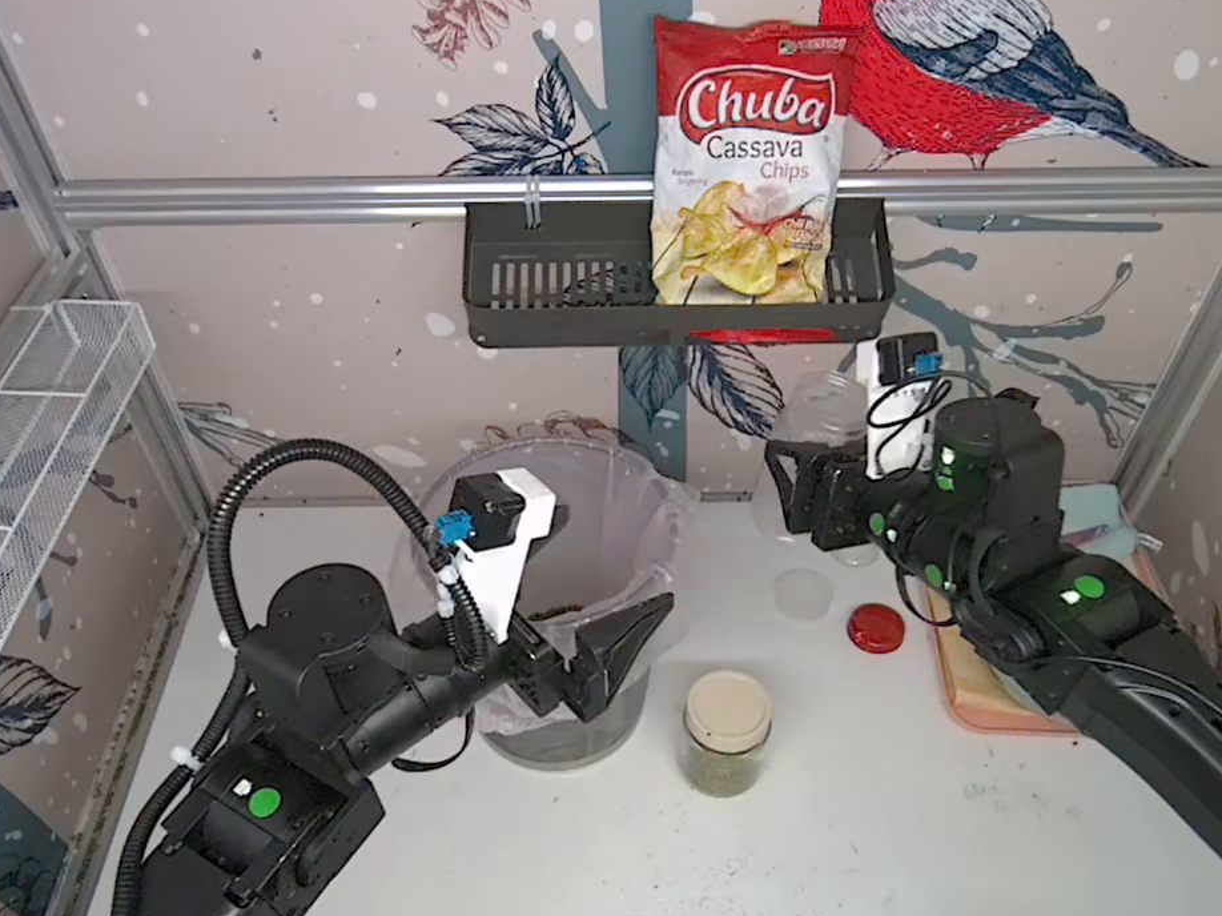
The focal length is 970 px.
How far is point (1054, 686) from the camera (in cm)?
53.0
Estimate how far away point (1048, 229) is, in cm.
103.4
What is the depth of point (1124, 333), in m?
1.107
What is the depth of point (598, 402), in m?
1.190
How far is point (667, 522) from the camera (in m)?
0.864
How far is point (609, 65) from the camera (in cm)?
90.9
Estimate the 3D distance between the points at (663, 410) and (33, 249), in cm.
69.4
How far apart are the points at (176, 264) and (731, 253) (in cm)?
59.5
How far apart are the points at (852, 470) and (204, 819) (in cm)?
44.1
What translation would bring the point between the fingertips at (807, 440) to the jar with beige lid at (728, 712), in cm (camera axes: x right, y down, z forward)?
-4.1, 23.2, 16.4
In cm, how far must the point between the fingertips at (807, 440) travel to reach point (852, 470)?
10.8
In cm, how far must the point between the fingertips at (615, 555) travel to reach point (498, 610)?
10.8
